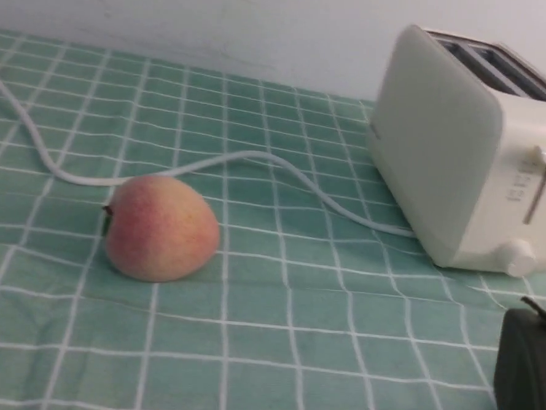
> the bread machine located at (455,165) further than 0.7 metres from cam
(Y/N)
N
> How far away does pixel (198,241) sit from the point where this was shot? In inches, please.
15 inches, roughly.
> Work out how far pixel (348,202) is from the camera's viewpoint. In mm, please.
Around 570 millimetres.
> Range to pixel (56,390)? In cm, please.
Roughly 30 centimetres from the viewpoint.
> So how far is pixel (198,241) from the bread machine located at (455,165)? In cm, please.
roughly 22 centimetres
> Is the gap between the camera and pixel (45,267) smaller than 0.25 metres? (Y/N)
N
